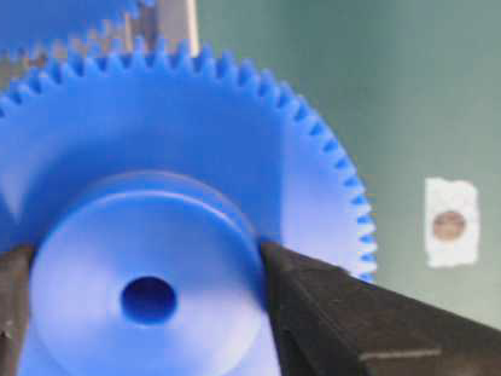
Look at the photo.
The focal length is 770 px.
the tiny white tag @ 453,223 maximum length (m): 0.031
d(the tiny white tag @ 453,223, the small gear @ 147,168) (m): 0.149
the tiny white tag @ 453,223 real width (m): 0.019
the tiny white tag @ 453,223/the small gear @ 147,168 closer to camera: small gear
